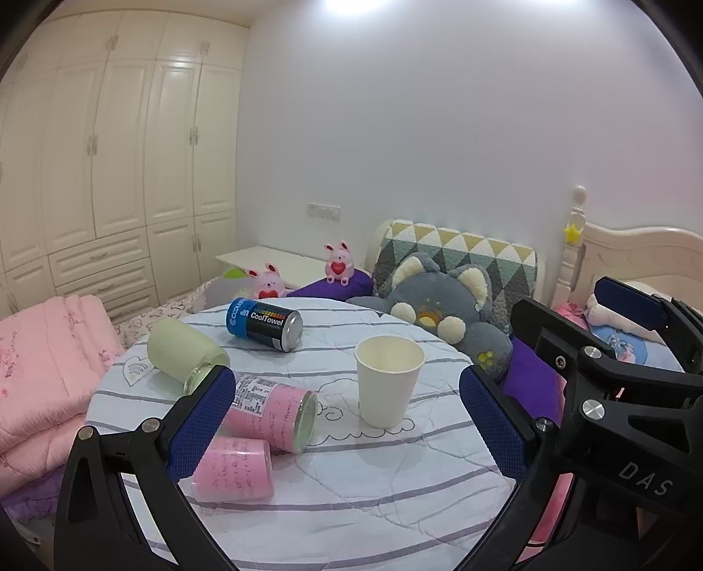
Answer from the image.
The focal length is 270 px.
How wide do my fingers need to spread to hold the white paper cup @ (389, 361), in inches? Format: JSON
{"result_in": 2.3}
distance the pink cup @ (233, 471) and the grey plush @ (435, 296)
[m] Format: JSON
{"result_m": 0.838}
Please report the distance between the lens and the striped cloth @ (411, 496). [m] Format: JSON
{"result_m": 0.186}
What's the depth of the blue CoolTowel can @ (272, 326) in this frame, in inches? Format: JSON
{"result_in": 14.9}
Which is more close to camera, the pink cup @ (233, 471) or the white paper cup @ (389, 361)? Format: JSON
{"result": "pink cup"}
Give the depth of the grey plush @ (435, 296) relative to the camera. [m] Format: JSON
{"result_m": 0.891}
